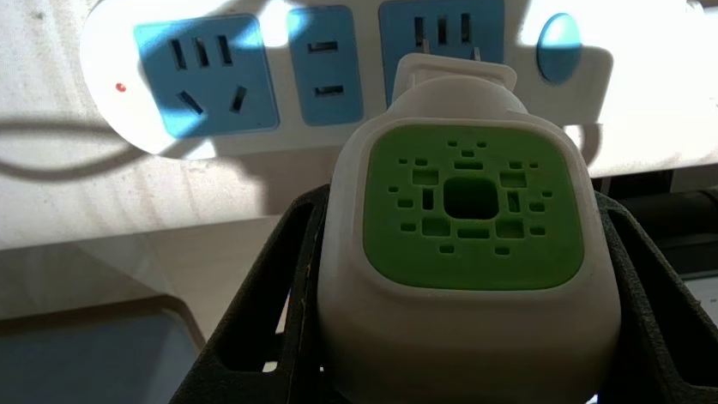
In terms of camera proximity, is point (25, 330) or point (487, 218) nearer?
point (487, 218)

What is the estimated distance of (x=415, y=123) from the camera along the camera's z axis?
0.101m

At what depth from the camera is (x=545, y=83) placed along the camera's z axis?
0.562ft

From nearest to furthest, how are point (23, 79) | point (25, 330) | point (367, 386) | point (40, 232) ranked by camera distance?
1. point (367, 386)
2. point (23, 79)
3. point (40, 232)
4. point (25, 330)

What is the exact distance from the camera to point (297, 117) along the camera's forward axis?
16.9 cm

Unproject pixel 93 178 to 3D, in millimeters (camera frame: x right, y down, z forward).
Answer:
(-101, -9, 223)

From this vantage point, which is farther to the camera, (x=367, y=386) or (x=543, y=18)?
(x=543, y=18)

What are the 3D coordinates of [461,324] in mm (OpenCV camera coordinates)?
(15, 18, 79)

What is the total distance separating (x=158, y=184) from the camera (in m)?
0.226

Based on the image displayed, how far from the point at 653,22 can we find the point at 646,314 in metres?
0.121

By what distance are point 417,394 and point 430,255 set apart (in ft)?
0.069

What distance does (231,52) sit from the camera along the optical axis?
0.160 meters

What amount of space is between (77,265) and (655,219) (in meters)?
1.252

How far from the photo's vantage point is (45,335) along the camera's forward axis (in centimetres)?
136.1

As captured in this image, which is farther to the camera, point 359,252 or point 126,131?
point 126,131

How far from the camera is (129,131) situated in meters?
0.174

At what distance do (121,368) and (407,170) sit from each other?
131.0 centimetres

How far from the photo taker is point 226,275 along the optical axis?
132.8 centimetres

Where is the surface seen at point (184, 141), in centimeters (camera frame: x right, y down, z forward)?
(-5.3, -1.8, 17.5)

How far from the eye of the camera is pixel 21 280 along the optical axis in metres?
1.371

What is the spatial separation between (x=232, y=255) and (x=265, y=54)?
1.175 metres

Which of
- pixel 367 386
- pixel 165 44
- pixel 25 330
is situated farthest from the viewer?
pixel 25 330

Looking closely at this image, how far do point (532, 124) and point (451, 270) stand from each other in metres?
0.035
